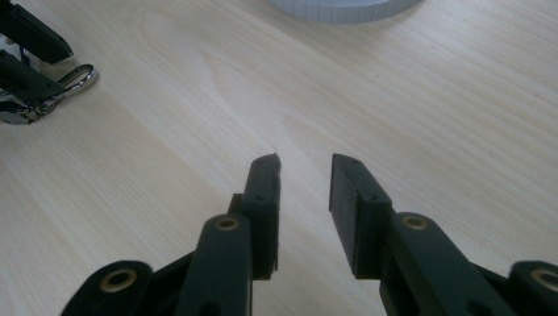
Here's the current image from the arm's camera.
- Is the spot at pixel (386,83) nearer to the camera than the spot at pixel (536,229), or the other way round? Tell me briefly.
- Going with the spot at pixel (536,229).
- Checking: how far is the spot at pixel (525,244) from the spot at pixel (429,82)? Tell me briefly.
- Straight line: 10.9cm.
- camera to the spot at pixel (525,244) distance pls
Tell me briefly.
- Looks like 15.1cm.
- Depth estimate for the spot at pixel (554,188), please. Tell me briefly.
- Its depth is about 16.0cm.
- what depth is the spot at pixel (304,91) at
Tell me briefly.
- 19.6cm from the camera.
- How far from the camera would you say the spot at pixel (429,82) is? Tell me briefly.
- The depth is 19.1cm.
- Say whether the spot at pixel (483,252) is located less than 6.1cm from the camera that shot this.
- no
